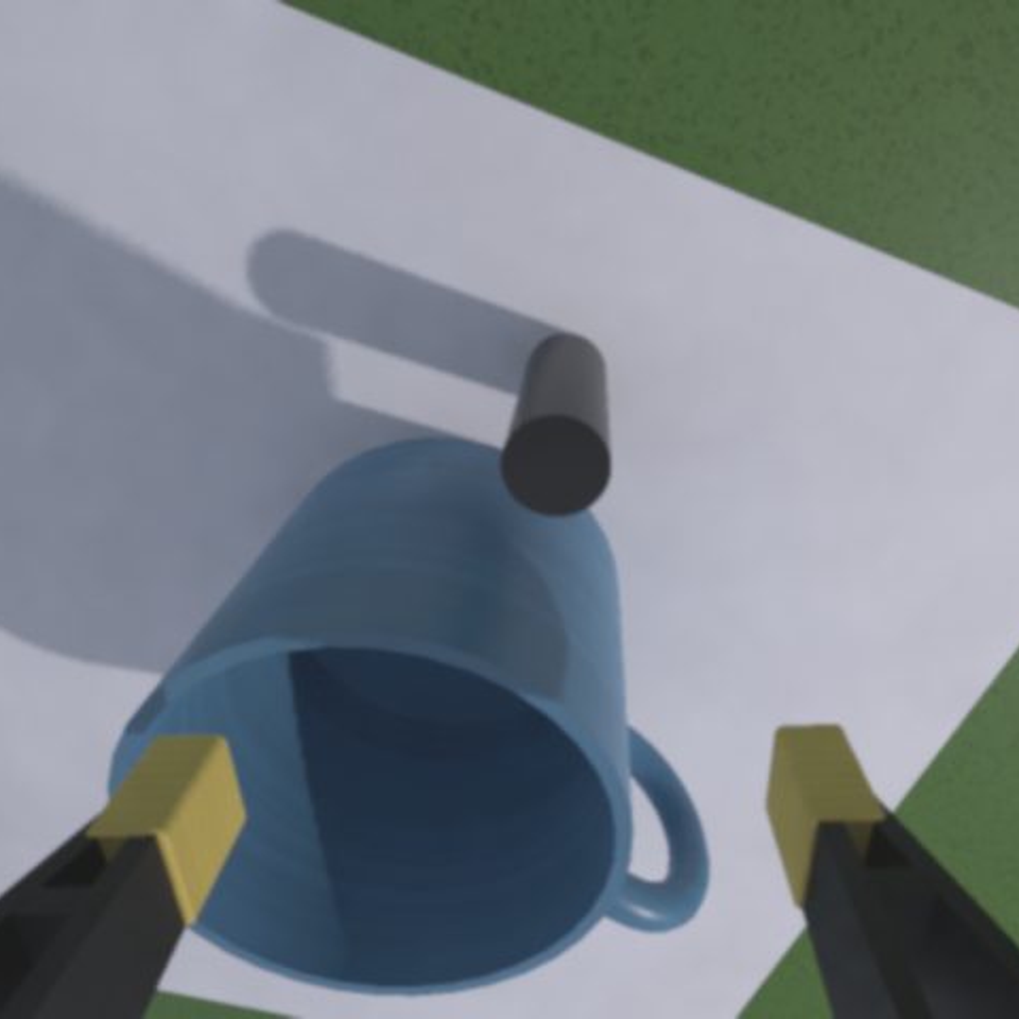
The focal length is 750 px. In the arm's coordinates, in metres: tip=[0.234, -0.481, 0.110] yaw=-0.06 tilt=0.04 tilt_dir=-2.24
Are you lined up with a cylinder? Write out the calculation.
Cylinder: at (559, 429)
Spot straight below the gripper: (542, 506)
Error right in the picture ≈ 0.007 m
Error up in the picture ≈ 0.039 m
Picture right, in the arm's axes = (cos(yaw), sin(yaw)) = (cos(-0.06), sin(-0.06)) = (0.998, -0.060)
Picture up, in the arm's axes = (-sin(yaw), cos(yaw)) = (0.060, 0.998)
Move = error right × picture right + error up × picture up = 0.007 × (0.998, -0.060) + 0.039 × (0.060, 0.998) = (0.009, 0.039) m
New position = tip + move = (0.234, -0.481) + (0.009, 0.039) = (0.243, -0.442) m
Distance to move = √(0.009² + 0.039²) = 0.040 m
Lined up (within 0.02 m)? 0.040 ≥ 0.02, so no
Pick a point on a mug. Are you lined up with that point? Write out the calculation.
Mug: at (423, 758)
Spot straight below the gripper: (542, 506)
Error right in the picture ≈ -0.034 m
Error up in the picture ≈ -0.069 m
Picture right, in the arm's axes = (cos(yaw), sin(yaw)) = (cos(-0.06), sin(-0.06)) = (0.998, -0.060)
Picture up, in the arm's axes = (-sin(yaw), cos(yaw)) = (0.060, 0.998)
Move = error right × picture right + error up × picture up = -0.034 × (0.998, -0.060) + (-0.069) × (0.060, 0.998) = (-0.038, -0.067) m
New position = tip + move = (0.234, -0.481) + (-0.038, -0.067) = (0.196, -0.548) m
Distance to move = √((-0.038)² + (-0.067)²) = 0.077 m
Lined up (within 0.02 m)? 0.077 ≥ 0.02, so no
